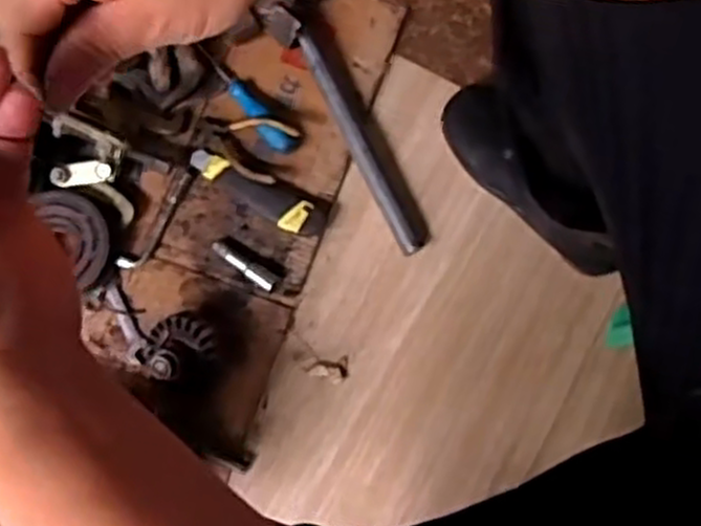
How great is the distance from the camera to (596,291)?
0.836m

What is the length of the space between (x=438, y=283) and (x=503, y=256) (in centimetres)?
7.4

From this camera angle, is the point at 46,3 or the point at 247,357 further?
the point at 247,357

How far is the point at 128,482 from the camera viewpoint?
28.4 centimetres

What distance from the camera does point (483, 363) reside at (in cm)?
83.9

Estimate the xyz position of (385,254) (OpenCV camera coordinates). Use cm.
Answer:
(3.7, -0.9, 86.7)

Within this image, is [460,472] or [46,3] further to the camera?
[460,472]

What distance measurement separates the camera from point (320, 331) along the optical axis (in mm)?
848

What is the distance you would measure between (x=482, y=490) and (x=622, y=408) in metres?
0.164

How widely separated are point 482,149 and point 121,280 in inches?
15.72

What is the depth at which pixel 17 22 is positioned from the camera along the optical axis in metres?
0.313

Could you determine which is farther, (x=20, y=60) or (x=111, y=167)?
(x=111, y=167)

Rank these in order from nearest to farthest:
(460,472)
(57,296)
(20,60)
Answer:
(57,296) → (20,60) → (460,472)

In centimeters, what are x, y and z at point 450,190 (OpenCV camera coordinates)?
(10.7, -7.8, 87.7)

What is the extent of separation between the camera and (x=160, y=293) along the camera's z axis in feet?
2.801

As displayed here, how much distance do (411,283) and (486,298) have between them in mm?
80

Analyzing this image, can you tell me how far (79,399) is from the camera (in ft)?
0.948

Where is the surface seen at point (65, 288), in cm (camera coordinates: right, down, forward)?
(-10.3, 0.9, 29.8)

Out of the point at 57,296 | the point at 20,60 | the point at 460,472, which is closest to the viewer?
the point at 57,296

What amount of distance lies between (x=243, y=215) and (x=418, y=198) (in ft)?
0.619

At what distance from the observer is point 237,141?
89.5 cm

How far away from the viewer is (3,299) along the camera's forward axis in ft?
0.905

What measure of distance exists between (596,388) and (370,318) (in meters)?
0.241
